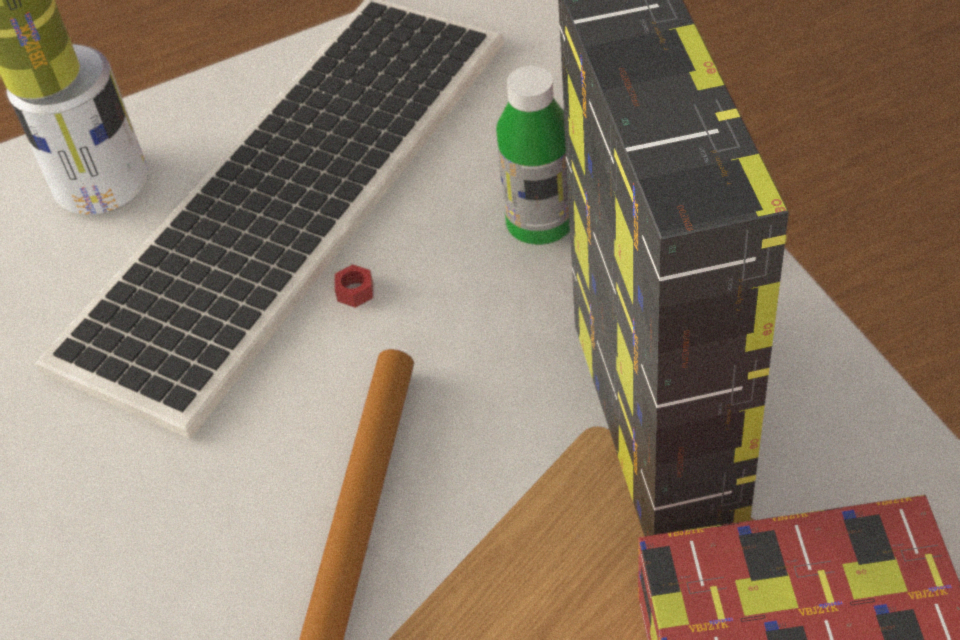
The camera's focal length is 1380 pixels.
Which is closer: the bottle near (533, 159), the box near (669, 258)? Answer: The box
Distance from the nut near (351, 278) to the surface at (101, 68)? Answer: 234 millimeters
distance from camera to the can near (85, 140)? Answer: 985 millimeters
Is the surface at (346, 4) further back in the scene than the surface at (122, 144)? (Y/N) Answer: Y
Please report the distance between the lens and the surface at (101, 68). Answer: 981 millimeters
